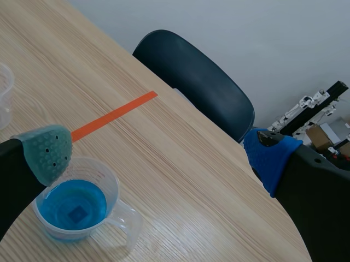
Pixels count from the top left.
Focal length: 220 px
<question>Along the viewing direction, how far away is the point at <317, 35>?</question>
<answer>In this image, the depth of the point at <317, 35> is roughly 1280 mm.</answer>
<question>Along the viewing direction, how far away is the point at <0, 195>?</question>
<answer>In this image, the depth of the point at <0, 195> is roughly 72 mm.</answer>
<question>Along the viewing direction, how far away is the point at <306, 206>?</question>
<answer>In this image, the depth of the point at <306, 206> is roughly 78 mm.</answer>
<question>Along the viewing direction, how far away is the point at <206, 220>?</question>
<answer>In this image, the depth of the point at <206, 220> is roughly 397 mm.</answer>
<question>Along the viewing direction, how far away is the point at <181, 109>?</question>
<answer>In this image, the depth of the point at <181, 109> is roughly 570 mm.</answer>
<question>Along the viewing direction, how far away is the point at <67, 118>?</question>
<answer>In this image, the depth of the point at <67, 118> is roughly 402 mm.</answer>
